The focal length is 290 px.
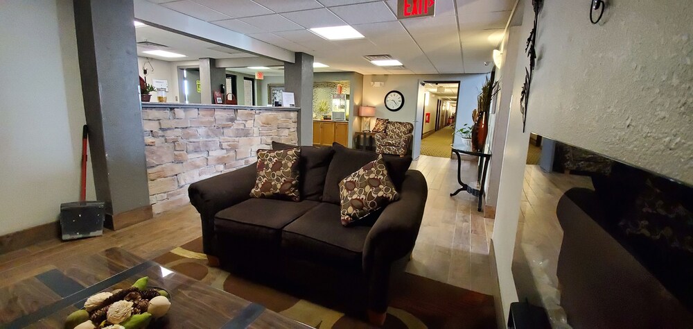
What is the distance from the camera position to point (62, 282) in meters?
1.30

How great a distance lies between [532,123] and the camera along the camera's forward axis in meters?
1.29

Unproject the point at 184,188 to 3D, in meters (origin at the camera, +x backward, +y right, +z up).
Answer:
(-3.47, -1.91, -0.28)

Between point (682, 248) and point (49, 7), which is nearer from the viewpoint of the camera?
point (682, 248)

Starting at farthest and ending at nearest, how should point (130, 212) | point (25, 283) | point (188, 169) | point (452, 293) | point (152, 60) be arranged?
point (152, 60) → point (188, 169) → point (130, 212) → point (452, 293) → point (25, 283)

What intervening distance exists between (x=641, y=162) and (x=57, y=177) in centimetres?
362

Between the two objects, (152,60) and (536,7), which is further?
(152,60)

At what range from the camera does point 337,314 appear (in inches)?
68.8

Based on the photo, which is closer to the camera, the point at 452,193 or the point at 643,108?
the point at 643,108

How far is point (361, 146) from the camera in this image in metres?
8.10

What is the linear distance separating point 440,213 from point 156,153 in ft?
10.5

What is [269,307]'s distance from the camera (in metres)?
1.79

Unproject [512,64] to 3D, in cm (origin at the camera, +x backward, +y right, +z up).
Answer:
(-295, 167, 100)

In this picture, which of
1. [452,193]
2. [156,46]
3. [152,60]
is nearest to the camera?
[452,193]

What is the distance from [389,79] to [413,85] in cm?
66

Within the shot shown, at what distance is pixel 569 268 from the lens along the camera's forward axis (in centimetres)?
66

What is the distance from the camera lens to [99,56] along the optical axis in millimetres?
2441

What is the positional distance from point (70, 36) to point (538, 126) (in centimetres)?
352

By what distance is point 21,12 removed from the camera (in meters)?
2.23

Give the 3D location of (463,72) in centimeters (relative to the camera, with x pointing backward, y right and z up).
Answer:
(-690, 274, 216)

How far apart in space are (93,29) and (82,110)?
2.35ft

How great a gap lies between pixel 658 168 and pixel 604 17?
46 centimetres

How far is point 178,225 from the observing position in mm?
2939
